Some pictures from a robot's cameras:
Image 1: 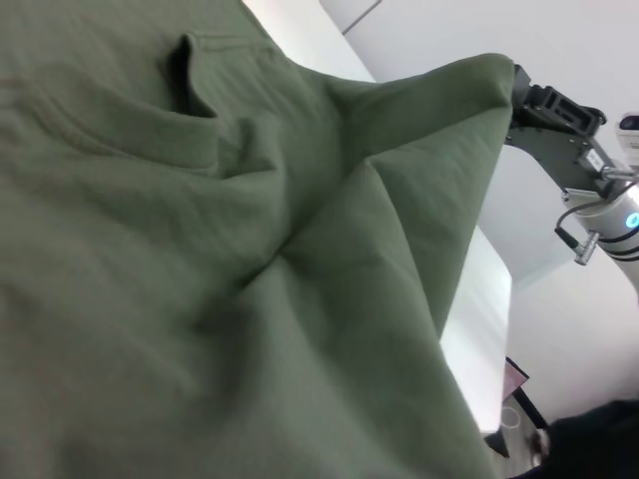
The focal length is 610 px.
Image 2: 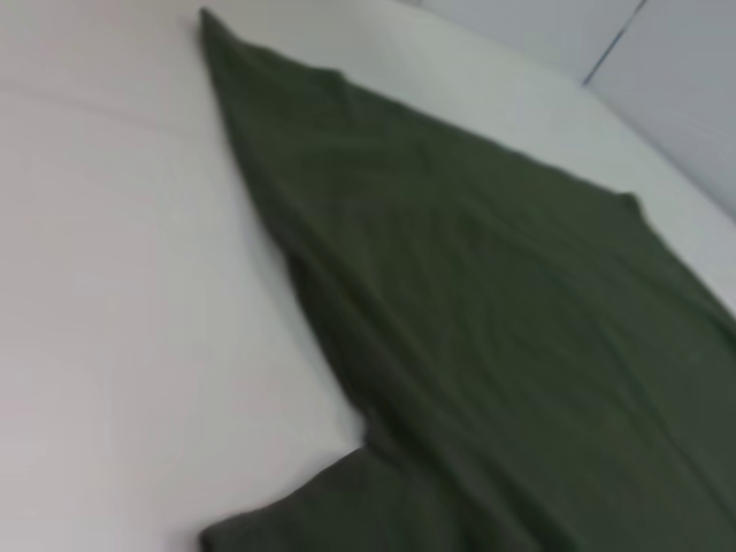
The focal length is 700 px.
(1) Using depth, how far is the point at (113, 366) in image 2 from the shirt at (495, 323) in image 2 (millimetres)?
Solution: 244 millimeters
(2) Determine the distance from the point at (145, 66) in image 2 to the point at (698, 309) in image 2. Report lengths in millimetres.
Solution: Straight line: 504 millimeters.
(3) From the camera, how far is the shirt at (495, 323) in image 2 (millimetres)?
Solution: Depth: 431 millimeters.
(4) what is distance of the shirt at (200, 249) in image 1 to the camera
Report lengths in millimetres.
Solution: Estimated at 260 millimeters.
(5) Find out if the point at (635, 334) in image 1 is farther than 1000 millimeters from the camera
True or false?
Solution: True.
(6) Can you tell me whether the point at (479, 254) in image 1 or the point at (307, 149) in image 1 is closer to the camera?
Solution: I'd say the point at (307, 149) in image 1.
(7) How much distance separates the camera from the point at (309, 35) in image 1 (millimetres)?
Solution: 657 millimeters.
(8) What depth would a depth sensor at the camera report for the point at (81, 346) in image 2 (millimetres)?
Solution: It's 261 millimeters away.
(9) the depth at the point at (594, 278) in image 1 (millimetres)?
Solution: The depth is 2271 millimeters.
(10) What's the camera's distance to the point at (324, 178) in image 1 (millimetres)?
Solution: 420 millimeters or so.
